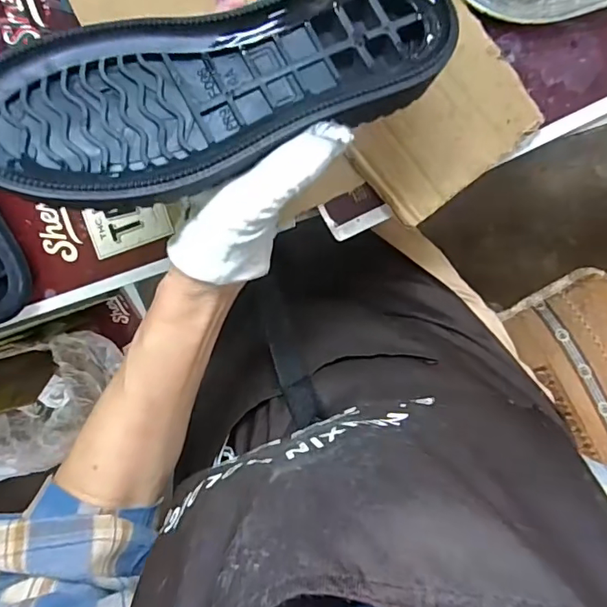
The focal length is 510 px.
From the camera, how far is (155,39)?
24.7cm

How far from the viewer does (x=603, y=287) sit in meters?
0.590

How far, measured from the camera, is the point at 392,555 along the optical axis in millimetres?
175

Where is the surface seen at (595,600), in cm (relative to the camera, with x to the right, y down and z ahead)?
(9.5, 9.7, 17.7)

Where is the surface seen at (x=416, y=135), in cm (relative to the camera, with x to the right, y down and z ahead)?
(8.4, -12.5, 37.3)

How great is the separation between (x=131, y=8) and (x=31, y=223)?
196 mm

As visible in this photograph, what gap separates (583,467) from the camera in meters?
0.236

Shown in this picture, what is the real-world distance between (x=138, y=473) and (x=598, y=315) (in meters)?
0.512

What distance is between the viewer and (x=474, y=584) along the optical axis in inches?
6.73

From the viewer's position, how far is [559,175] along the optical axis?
113.7 centimetres

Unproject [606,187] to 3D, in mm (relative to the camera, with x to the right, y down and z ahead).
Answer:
(666, -259, 1138)

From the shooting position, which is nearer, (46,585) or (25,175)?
(25,175)

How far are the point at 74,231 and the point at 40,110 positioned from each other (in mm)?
204

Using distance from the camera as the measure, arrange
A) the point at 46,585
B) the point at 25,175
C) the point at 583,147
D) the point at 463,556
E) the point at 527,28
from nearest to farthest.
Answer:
the point at 463,556 → the point at 25,175 → the point at 46,585 → the point at 527,28 → the point at 583,147

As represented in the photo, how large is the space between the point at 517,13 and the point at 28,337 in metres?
0.991

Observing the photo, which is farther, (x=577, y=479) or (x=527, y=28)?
(x=527, y=28)

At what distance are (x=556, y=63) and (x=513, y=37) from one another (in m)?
0.037

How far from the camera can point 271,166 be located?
24.6cm

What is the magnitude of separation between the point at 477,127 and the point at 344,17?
0.156 metres

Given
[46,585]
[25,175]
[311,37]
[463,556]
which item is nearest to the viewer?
[463,556]

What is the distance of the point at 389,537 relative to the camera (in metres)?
0.178

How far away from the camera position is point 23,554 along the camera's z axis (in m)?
0.284

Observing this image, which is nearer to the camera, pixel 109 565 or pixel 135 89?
pixel 135 89
